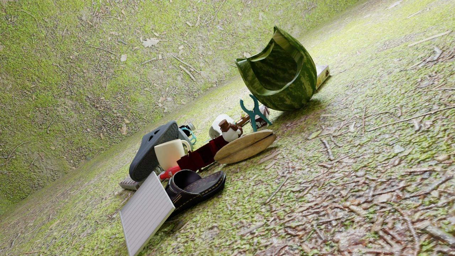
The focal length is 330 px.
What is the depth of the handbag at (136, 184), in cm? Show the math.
Edge pixels: (124, 188), (159, 165)
Physical span across the line of sight: about 16.2 cm
Apparent span = sqrt((159 - 124)^2 + (188 - 165)^2) = 42 px
Depth = focal length * physical span / apparent span = 330 * 16.2 / 42 = 127.3 cm
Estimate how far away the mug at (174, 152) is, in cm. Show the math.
Edge pixels: (157, 159), (190, 146)
Physical span across the line of sight: about 12.4 cm
Apparent span = sqrt((190 - 157)^2 + (159 - 146)^2) = 35 px
Depth = focal length * physical span / apparent span = 330 * 12.4 / 35 = 116.9 cm
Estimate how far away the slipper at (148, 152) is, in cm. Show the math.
Edge pixels: (174, 120), (131, 178)
Physical span across the line of sight: about 26.6 cm
Apparent span = sqrt((174 - 131)^2 + (178 - 120)^2) = 72 px
Depth = focal length * physical span / apparent span = 330 * 26.6 / 72 = 121.9 cm
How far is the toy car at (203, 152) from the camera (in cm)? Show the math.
Edge pixels: (181, 169), (223, 139)
Physical span across the line of sight: about 15.8 cm
Apparent span = sqrt((223 - 181)^2 + (169 - 139)^2) = 52 px
Depth = focal length * physical span / apparent span = 330 * 15.8 / 52 = 100.3 cm
